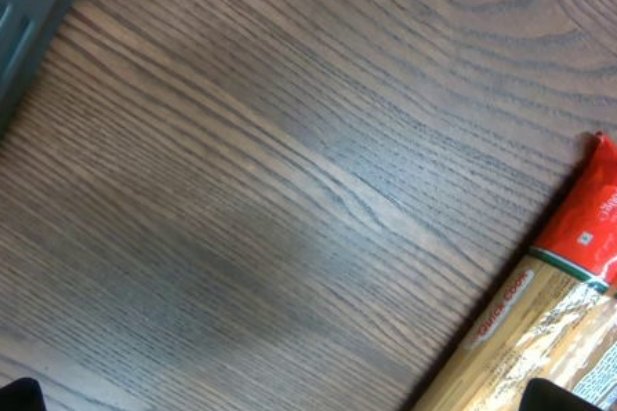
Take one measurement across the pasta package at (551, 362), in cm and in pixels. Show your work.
Actual span: about 7.9 cm
Endpoints: (482, 314), (610, 403)
Span in pixels = sqrt((610 - 482)^2 + (403 - 314)^2) = 156 px
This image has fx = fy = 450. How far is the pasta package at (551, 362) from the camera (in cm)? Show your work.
Distance from the camera = focal length * actual span / span in pixels = 450 * 7.9 / 156 = 22.8 cm
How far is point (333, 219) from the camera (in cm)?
23.3
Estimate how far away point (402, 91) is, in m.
0.226
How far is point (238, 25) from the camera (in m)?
0.217
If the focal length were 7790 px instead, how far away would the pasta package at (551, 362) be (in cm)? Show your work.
Distance from the camera = focal length * actual span / span in pixels = 7790 * 7.9 / 156 = 394.5 cm
